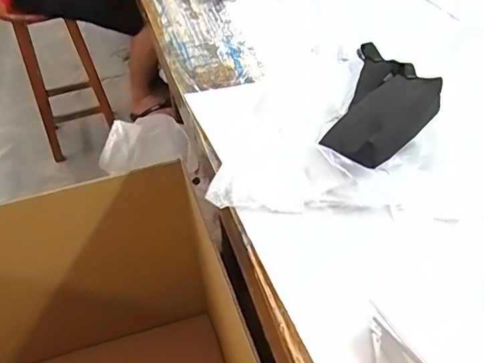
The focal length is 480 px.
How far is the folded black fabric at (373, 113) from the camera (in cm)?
68.0
